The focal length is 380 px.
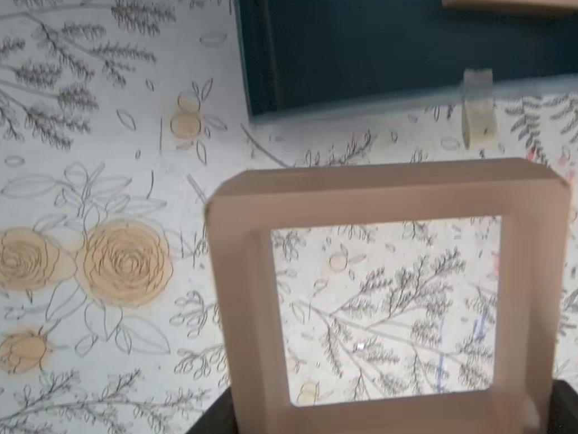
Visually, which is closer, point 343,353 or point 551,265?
point 551,265

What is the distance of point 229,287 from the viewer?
0.253 ft

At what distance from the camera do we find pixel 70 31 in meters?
0.18

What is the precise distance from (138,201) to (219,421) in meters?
0.13

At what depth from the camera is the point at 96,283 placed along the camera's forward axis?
204mm

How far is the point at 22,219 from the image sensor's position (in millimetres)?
201

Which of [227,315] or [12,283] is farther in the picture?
[12,283]

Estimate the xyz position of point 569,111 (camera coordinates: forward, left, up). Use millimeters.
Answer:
(172, -153, 54)

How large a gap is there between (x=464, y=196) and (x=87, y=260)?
184 millimetres

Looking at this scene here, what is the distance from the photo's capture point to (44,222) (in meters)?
0.20

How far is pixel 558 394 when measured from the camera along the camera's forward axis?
71mm

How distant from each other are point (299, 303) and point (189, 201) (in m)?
0.07

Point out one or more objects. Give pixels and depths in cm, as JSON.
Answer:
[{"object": "pinkish box", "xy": [243, 310], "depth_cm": 7.8}]

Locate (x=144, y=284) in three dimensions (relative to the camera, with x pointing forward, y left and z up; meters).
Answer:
(0.203, 0.063, -0.028)

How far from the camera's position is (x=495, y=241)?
0.19 meters

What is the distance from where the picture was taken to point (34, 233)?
0.662ft

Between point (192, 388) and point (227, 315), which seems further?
point (192, 388)

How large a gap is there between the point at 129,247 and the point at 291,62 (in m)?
0.11
